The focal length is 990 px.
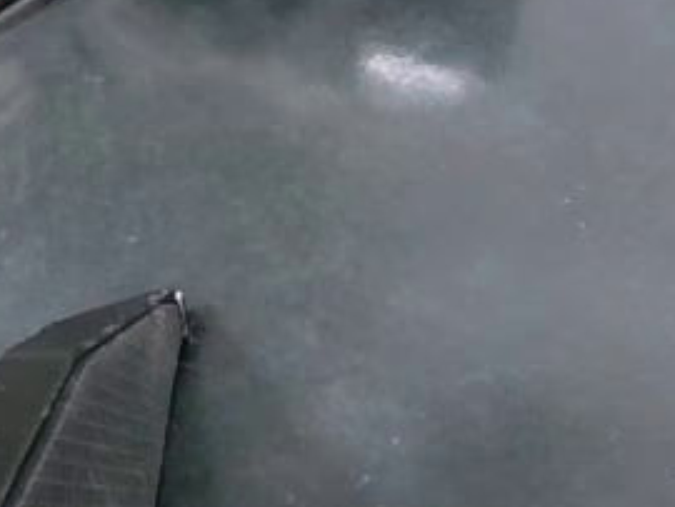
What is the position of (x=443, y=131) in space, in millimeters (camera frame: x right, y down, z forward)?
(13, -15, 118)

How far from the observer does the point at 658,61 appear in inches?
4.80

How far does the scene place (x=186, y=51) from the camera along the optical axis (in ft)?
0.393

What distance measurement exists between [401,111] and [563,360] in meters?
0.036

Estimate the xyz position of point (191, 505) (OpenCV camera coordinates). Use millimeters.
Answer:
(-14, 25, 98)

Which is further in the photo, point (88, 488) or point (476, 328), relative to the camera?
point (476, 328)

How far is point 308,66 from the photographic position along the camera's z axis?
0.395ft

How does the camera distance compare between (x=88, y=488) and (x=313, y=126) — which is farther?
(x=313, y=126)

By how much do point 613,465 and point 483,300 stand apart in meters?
0.022

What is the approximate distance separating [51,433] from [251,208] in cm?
4.7

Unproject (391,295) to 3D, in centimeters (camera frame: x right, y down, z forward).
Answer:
(0.6, 0.5, 10.9)

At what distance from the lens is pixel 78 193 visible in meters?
0.112

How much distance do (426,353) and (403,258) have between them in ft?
0.038

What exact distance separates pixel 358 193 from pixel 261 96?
17 millimetres

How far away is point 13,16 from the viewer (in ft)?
0.386

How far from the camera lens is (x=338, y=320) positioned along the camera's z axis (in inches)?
4.23

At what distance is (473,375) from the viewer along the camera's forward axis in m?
0.104

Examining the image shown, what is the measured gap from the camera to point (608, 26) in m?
0.124

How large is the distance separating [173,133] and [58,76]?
0.56 inches

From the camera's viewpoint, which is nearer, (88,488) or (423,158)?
(88,488)

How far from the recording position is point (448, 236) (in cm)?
11.1
